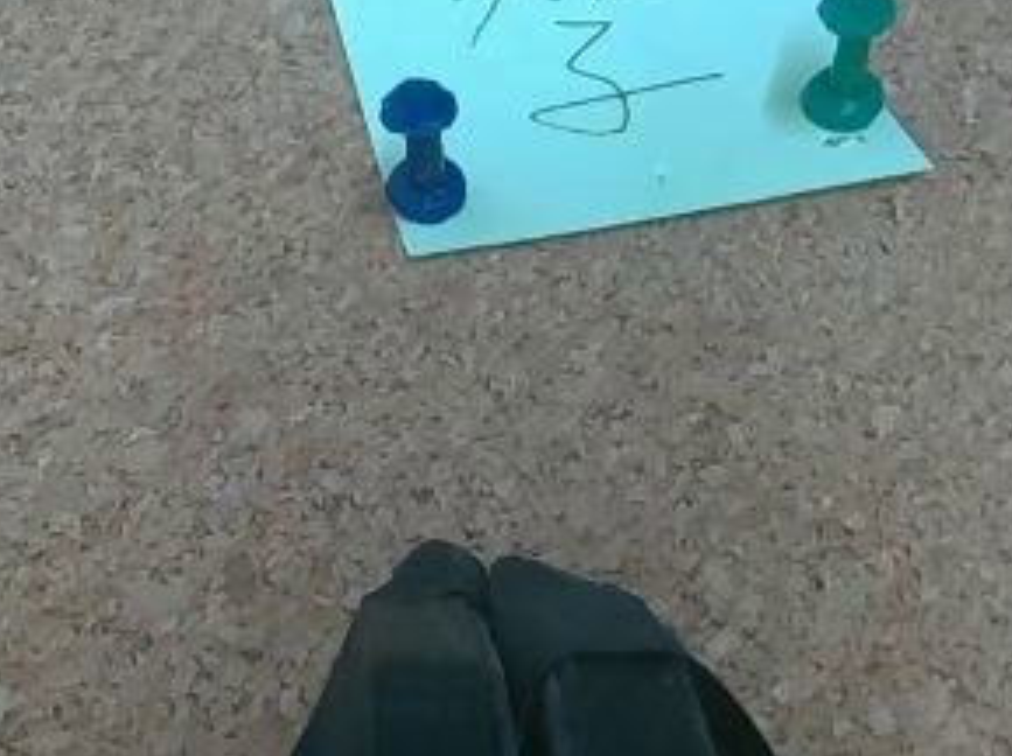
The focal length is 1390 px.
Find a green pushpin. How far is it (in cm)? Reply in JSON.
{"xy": [849, 57], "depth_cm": 13.2}
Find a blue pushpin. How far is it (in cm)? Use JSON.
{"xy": [421, 145], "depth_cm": 12.6}
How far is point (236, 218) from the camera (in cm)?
13.4
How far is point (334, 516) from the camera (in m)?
0.115
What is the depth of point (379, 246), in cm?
13.1
